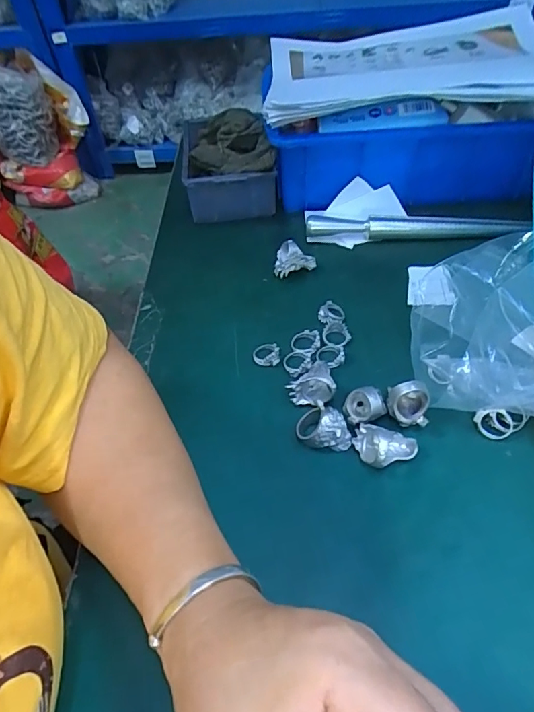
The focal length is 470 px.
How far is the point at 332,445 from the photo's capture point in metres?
0.312

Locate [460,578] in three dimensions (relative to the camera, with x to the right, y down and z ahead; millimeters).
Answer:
(108, 124, 260)

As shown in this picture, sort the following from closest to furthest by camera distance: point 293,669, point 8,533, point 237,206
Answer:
point 293,669, point 8,533, point 237,206

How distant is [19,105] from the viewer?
230.8 cm

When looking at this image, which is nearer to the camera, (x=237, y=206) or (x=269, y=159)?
(x=269, y=159)

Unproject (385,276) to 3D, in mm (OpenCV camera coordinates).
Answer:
(110, -73, 431)

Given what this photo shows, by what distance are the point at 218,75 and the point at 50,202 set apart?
995 millimetres

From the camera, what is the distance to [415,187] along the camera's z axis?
47.6cm

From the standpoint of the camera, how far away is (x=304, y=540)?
0.276 m

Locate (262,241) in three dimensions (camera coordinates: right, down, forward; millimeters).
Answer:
(-4, -117, 473)

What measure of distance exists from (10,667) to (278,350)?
0.252m

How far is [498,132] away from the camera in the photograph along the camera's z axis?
0.435 m

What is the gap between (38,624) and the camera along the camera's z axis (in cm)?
19.4

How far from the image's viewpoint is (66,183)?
2196 millimetres

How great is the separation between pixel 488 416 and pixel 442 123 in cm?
28.3

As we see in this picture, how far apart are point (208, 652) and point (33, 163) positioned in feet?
8.407

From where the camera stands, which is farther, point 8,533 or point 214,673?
point 8,533

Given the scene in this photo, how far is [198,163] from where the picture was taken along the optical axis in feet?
1.689

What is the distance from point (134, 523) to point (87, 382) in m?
0.081

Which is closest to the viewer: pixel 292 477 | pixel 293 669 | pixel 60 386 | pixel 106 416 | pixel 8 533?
pixel 293 669

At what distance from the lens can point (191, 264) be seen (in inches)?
18.22

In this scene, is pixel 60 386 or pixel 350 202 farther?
pixel 350 202

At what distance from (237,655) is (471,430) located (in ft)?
0.729
